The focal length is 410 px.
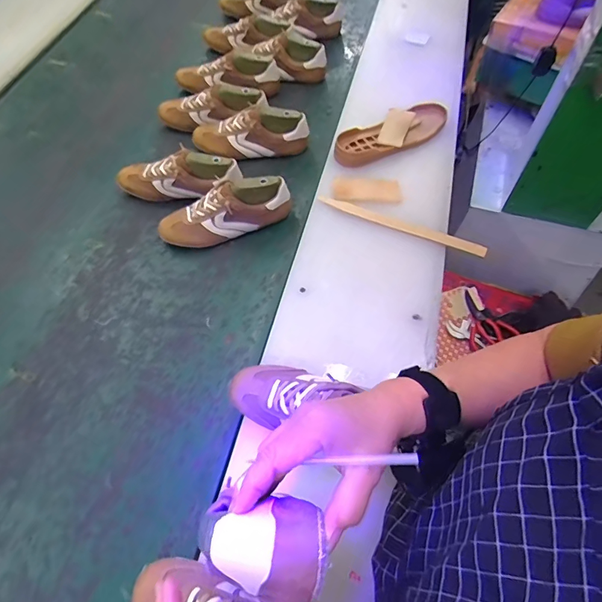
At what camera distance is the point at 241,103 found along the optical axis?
898 millimetres

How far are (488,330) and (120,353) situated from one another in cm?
74.5

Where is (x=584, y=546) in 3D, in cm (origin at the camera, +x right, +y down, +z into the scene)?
(13.6, 11.8, 19.7)

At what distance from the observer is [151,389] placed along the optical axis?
64.6 centimetres

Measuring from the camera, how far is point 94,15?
1.25 metres

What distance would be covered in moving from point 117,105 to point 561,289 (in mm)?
1193

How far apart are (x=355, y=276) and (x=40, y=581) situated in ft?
1.95

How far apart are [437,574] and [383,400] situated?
12.0 centimetres

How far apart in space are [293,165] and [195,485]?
666 millimetres

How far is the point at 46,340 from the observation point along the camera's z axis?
698 mm

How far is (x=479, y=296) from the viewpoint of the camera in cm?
97.3

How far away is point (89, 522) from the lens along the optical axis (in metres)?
0.55

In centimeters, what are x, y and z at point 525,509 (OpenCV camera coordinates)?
(12.4, 11.5, 22.8)

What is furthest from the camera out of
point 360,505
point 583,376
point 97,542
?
point 97,542

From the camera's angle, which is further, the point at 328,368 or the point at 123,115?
the point at 123,115

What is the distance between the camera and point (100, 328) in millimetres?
702

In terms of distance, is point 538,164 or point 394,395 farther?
point 538,164

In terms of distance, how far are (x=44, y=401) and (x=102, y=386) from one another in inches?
3.41

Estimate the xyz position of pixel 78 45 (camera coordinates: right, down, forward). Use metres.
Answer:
(-0.636, -0.730, 1.180)

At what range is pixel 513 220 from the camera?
879 mm

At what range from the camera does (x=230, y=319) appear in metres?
0.71

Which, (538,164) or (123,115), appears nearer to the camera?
(538,164)

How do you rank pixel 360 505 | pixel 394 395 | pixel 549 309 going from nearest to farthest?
pixel 360 505 < pixel 394 395 < pixel 549 309
